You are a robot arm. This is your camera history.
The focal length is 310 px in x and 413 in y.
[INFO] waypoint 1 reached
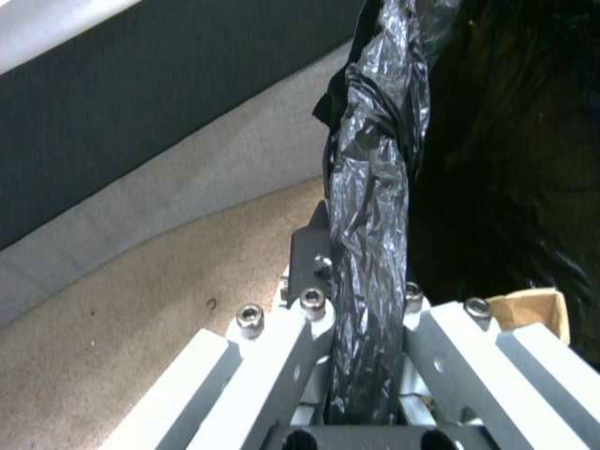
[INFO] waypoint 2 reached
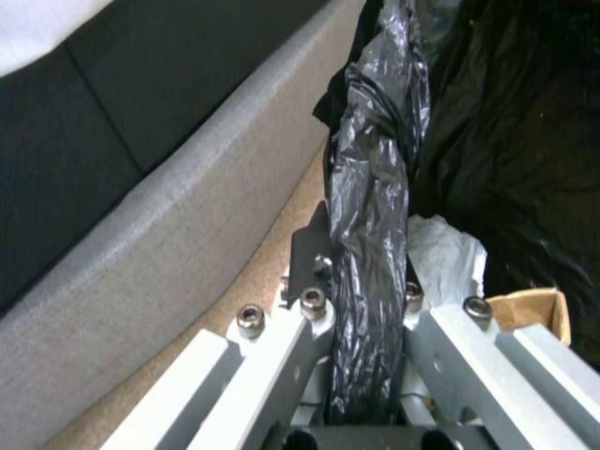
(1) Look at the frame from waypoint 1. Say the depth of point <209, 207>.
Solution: 522 mm
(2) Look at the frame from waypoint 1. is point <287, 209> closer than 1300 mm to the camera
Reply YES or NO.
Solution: YES
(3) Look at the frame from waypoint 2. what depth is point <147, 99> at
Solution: 306 mm
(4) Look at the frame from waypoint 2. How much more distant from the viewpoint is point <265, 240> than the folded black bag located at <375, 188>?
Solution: 394 mm
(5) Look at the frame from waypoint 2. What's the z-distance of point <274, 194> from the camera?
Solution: 483 mm
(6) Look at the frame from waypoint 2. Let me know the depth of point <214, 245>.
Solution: 404 mm
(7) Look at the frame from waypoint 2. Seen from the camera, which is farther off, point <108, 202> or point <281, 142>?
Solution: point <281, 142>
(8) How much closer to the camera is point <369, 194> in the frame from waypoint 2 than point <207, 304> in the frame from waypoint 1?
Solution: 360 mm
